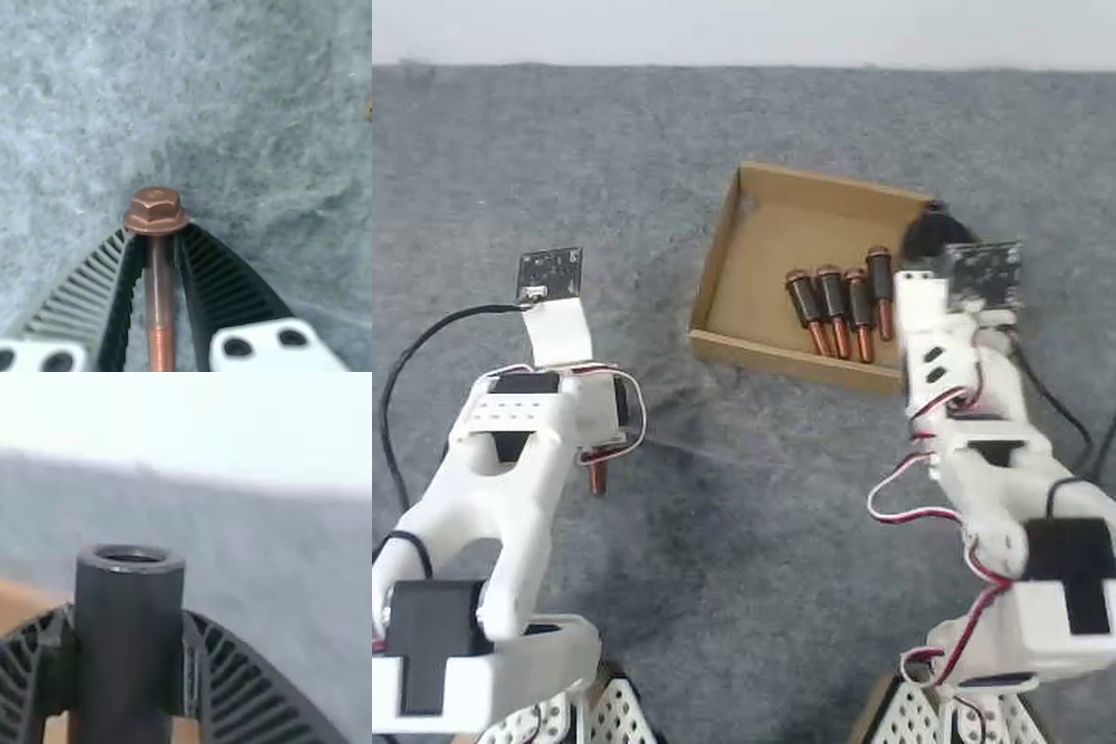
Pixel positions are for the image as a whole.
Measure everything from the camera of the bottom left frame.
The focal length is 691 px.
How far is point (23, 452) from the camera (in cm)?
41.2
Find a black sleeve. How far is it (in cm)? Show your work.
Position in the image: (127, 668)
Endpoints: (77, 657), (182, 660)
Apparent span = sqrt((182 - 77)^2 + (660 - 657)^2) = 105 px
Actual span: about 1.8 cm
Distance from the camera = focal length * actual span / apparent span = 691 * 1.8 / 105 = 11.8 cm
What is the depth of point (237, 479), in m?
0.406
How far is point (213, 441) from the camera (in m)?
0.395
